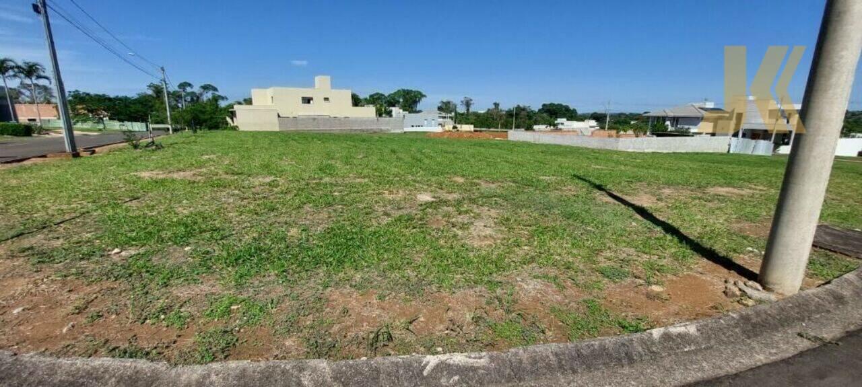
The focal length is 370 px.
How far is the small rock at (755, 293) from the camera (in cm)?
287.5
